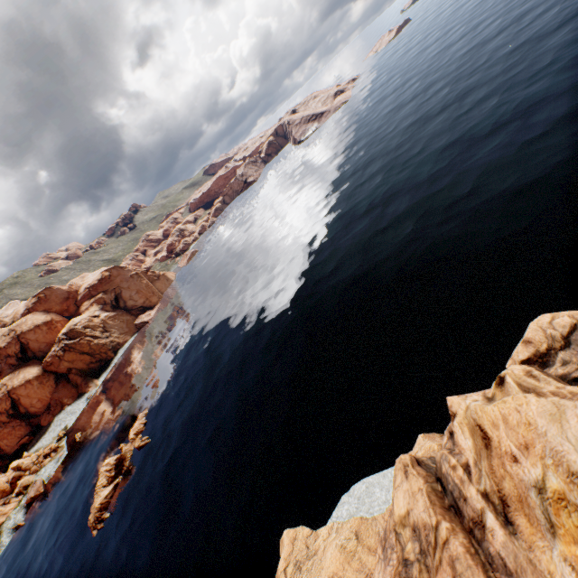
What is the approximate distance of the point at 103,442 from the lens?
55.7 metres

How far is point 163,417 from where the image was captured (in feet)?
154

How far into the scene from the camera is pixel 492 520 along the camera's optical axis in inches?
278

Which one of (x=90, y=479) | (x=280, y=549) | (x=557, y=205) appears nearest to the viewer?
(x=280, y=549)

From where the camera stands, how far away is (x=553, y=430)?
20.0ft

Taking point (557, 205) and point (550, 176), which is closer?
point (557, 205)

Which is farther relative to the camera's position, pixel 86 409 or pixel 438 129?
pixel 86 409

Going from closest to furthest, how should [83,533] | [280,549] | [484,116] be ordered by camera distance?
[280,549]
[83,533]
[484,116]

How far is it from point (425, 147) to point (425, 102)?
23311 millimetres

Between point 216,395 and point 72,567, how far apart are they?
1054 inches

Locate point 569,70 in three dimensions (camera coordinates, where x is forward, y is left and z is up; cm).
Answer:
(3856, -3742, 2910)

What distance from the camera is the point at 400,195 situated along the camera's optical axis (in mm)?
45281

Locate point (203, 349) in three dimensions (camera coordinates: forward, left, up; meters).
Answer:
(54.03, 15.96, -11.40)

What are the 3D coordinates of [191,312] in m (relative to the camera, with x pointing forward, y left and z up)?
(73.44, 24.90, -5.85)

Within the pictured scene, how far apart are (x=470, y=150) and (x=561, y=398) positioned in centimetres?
4540

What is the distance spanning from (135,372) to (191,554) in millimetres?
51498

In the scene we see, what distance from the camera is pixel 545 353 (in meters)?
10.9

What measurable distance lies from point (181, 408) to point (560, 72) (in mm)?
72631

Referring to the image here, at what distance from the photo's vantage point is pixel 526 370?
8555 mm

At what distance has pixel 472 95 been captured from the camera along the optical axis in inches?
2052

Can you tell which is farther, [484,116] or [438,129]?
[438,129]

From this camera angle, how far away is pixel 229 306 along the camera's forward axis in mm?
59688

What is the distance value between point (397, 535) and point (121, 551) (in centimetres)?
3863
